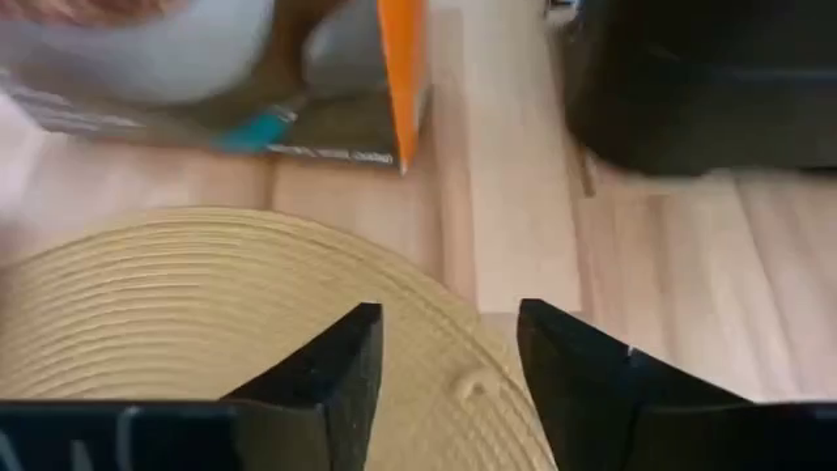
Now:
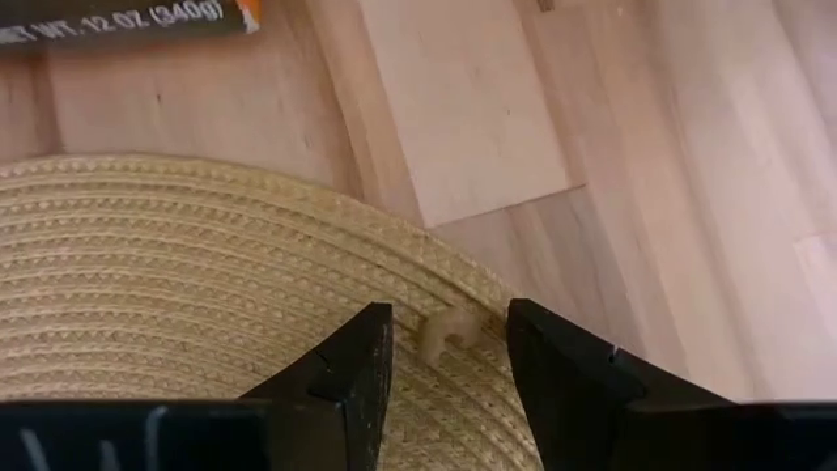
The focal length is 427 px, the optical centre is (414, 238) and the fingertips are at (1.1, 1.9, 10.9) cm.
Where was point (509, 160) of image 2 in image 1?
[544, 283]
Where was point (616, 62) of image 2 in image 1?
[630, 240]
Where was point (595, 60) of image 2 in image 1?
[615, 235]
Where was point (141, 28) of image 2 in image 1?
[344, 159]
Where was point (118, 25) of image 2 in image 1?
[334, 155]
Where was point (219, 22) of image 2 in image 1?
[387, 166]
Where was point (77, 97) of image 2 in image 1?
[289, 184]
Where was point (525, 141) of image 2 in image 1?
[557, 274]
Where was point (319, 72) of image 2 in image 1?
[435, 205]
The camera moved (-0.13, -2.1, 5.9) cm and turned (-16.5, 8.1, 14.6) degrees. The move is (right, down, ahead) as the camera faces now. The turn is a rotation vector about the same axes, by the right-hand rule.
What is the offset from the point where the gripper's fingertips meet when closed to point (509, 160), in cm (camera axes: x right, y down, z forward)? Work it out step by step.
In image 1: (544, 283)
Lens distortion: small
With the camera's turn undone = (544, 283) rotated by (16.5, -8.1, -14.6) degrees = (474, 134)
Parallax in x = 474 - 509 = -35 px
Pixels from centre = 474 - 414 = 60 px
Depth = (focal length · move right - pixels from centre · move ahead) / parallax = (427 · (-0.13) - 60 · 5.9) / (-35) = (-55.51 - 354) / (-35) = -409.51 / (-35) = 11.7 cm
Right of the camera = (x - centre x) · depth / focal length = (509 - 414) · 11.7 / 427 = 2.6 cm
Down from the camera = (y - centre y) · depth / focal length = (160 - 238) · 11.7 / 427 = -2.1 cm
Offset = (right, down, depth) - fingertips = (2.6, -2.1, 11.7) - (1.1, 1.9, 10.9) = (1.5, -4.0, 0.8) cm
Would closing now pinch that exact spot? no
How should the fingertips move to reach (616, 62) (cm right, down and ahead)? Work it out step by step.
In image 1: (630, 240)
Lens distortion: small
With the camera's turn undone = (630, 240) rotated by (16.5, -8.1, -14.6) degrees = (547, 70)
Parallax in x = 547 - 616 = -69 px
Pixels from centre = 547 - 414 = 133 px
Depth = (focal length · move right - pixels from centre · move ahead) / parallax = (427 · (-0.13) - 133 · 5.9) / (-69) = (-55.51 - 784.7) / (-69) = -840.21 / (-69) = 12.2 cm
Right of the camera = (x - centre x) · depth / focal length = (616 - 414) · 12.2 / 427 = 5.8 cm
Down from the camera = (y - centre y) · depth / focal length = (62 - 238) · 12.2 / 427 = -5.0 cm
Offset = (right, down, depth) - fingertips = (5.8, -5.0, 12.2) - (1.1, 1.9, 10.9) = (4.7, -6.9, 1.3) cm
Would closing now pinch that exact spot? no
